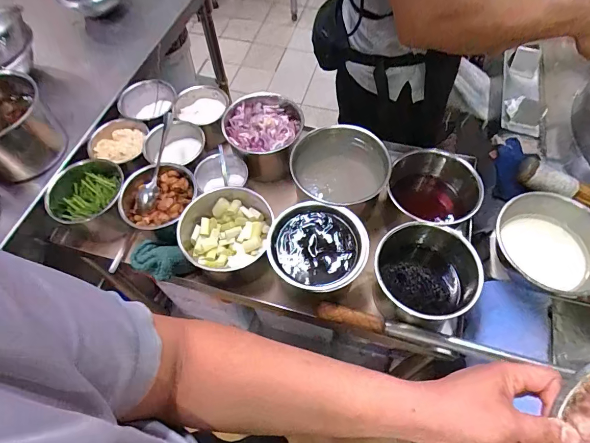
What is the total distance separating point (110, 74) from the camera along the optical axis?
0.947 metres

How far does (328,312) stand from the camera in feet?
2.022

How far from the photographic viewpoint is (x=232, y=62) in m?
2.259

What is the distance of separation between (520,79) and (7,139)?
40.55 inches

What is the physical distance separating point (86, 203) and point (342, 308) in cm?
51.3

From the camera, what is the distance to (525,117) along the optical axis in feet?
2.503

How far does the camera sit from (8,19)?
0.831m

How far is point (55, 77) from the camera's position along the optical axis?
92.8 cm

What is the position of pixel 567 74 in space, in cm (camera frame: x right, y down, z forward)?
(65.8, -35.5, 91.9)

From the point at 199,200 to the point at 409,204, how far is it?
41.0cm

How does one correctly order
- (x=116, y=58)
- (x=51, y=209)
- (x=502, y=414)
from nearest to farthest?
(x=502, y=414), (x=51, y=209), (x=116, y=58)

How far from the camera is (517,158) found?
0.743 m

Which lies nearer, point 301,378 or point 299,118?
point 301,378

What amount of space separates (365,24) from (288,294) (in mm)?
489

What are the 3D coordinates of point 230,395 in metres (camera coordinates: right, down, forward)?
(-0.056, 0.150, 0.330)

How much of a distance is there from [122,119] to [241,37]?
150.9 centimetres

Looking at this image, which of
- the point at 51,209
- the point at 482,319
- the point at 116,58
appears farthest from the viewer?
the point at 116,58

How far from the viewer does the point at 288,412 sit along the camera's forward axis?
329mm

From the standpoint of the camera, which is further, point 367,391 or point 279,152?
point 279,152

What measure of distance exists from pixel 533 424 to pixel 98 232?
71.2 centimetres

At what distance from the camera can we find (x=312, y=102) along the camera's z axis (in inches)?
75.59

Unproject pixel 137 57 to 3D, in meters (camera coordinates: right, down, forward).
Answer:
(-0.344, -0.358, 0.835)

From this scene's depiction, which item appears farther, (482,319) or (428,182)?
(428,182)
